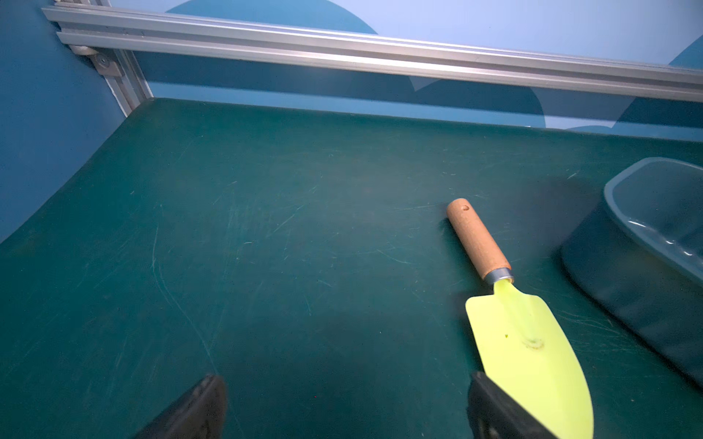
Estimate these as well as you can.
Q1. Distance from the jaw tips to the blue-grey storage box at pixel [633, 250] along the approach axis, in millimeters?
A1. 82 millimeters.

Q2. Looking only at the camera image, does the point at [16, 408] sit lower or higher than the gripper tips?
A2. Lower.

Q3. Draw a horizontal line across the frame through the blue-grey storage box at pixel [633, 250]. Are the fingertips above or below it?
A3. Below.

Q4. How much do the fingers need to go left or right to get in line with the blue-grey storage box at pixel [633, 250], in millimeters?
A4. Right 196 millimeters.

